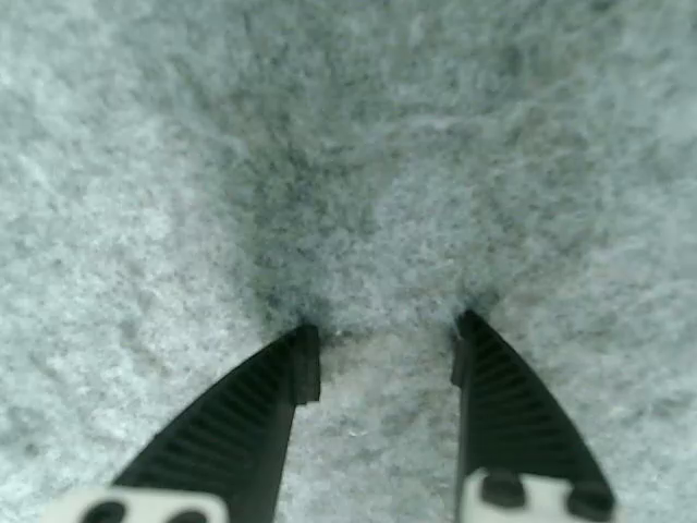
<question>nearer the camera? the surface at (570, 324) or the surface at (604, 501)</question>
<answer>The nearer one is the surface at (604, 501).</answer>
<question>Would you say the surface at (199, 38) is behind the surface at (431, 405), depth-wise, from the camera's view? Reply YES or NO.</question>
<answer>NO</answer>
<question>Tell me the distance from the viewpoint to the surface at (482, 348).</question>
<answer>The surface at (482, 348) sits about 4.5 inches away.</answer>
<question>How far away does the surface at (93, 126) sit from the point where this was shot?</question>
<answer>Somewhere near 4.3 inches.</answer>
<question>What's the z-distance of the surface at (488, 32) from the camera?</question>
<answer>3.9 inches or so.</answer>
